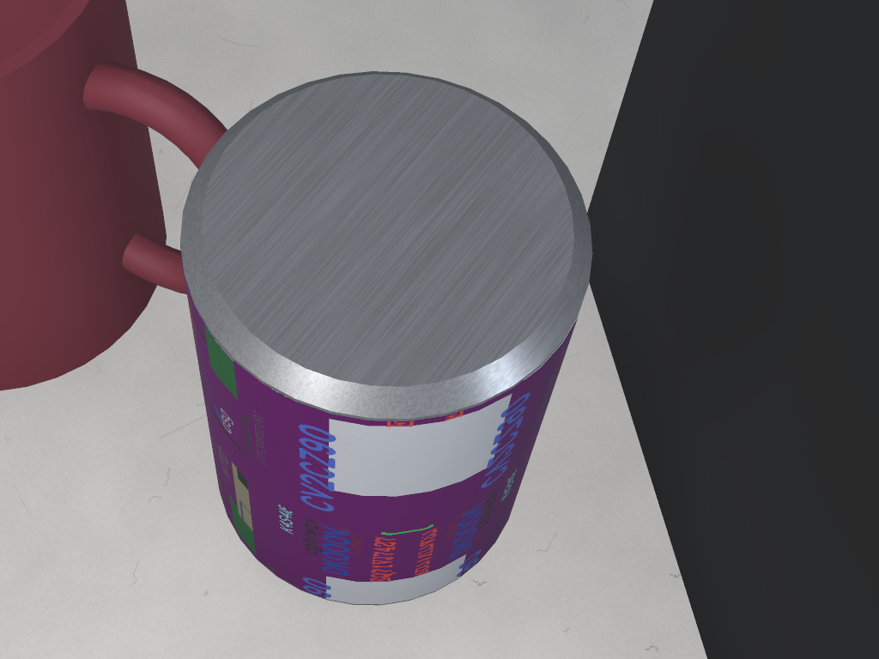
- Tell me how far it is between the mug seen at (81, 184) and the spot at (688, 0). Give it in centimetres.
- I get 13.2 centimetres.
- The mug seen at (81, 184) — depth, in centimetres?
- It's roughly 28.9 centimetres from the lens.
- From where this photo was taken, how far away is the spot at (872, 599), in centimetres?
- It's 23.1 centimetres away.
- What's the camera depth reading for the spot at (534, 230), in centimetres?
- 24.2 centimetres, roughly.
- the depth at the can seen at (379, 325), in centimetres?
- It's about 23.0 centimetres away.
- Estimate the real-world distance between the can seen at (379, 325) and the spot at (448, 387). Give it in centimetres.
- Around 1.6 centimetres.
